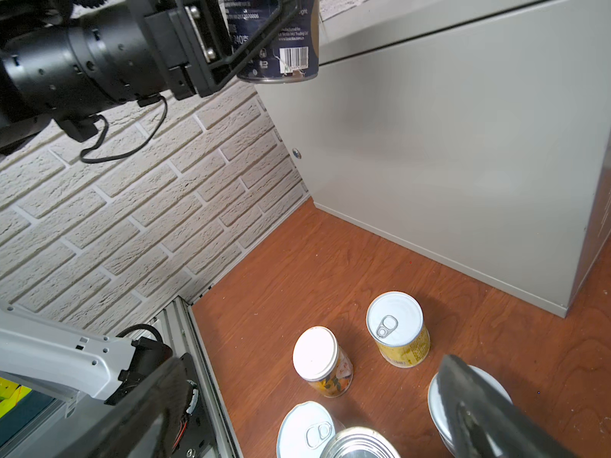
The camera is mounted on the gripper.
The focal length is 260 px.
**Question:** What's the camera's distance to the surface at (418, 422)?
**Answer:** 31.3 centimeters

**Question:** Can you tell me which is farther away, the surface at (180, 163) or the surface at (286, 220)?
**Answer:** the surface at (286, 220)

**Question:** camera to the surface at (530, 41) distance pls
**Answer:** 17.5 centimeters

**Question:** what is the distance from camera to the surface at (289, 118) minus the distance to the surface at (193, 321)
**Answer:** -12.9 centimeters

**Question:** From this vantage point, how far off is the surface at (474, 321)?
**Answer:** 35.8 centimeters

